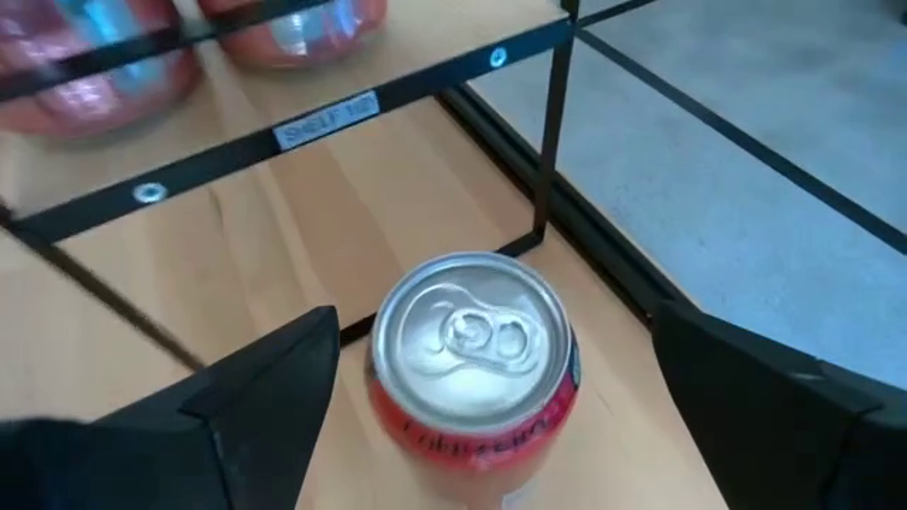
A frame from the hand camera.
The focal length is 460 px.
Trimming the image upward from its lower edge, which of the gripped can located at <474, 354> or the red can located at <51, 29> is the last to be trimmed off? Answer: the red can
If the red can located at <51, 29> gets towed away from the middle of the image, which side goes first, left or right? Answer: left
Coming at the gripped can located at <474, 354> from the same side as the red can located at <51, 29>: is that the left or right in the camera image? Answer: left
